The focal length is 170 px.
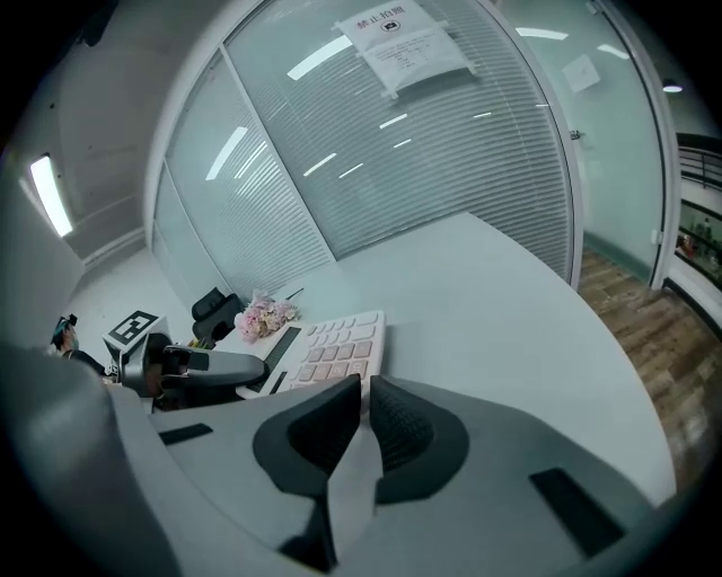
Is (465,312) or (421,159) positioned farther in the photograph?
(421,159)

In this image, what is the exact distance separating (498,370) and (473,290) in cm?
12.4

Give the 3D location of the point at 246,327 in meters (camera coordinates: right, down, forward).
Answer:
(-0.304, 0.092, 0.385)

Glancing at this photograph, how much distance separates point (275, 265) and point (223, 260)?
2.025ft

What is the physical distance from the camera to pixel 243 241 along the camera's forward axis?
0.989m

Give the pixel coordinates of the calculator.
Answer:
(327, 353)

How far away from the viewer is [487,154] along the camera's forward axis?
0.448 meters

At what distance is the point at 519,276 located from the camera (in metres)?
0.180

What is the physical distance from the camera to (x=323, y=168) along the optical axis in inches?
25.44

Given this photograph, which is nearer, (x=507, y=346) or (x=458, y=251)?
(x=507, y=346)

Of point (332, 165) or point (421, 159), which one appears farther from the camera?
point (332, 165)

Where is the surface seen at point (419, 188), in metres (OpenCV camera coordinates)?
(0.216, -0.407, 0.599)

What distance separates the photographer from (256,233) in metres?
0.921

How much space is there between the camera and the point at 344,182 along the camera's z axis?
0.659m

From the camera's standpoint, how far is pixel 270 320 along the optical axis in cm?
38.9

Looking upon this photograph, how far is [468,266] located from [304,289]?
1.854 feet

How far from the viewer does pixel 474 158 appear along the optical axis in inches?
18.62

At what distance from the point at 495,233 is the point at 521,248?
10.5cm
